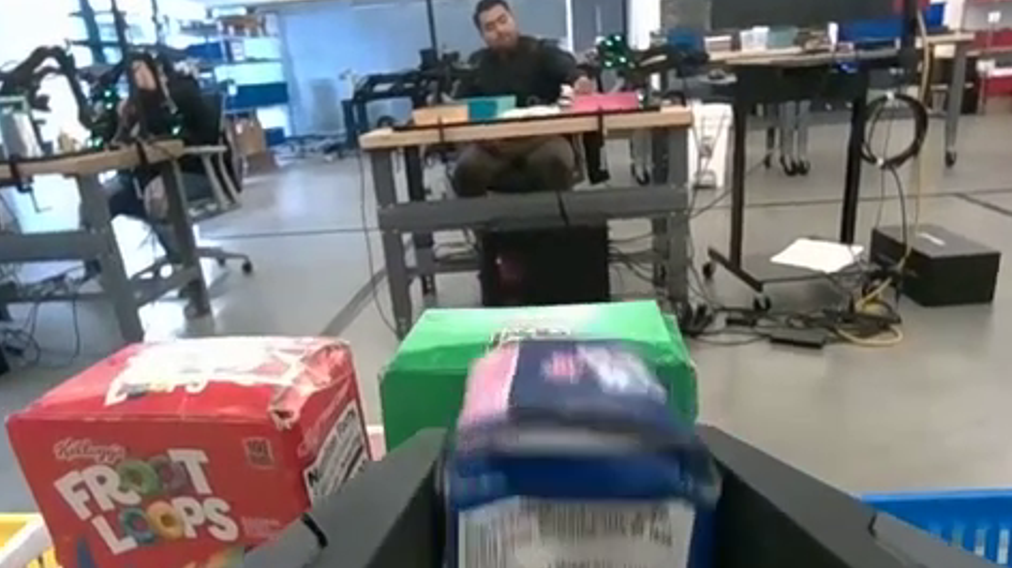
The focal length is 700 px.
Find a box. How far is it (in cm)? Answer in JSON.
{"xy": [198, 438], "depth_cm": 15.6}
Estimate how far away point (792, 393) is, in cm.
224.1
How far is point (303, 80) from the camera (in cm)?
532.8
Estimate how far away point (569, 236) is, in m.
2.521
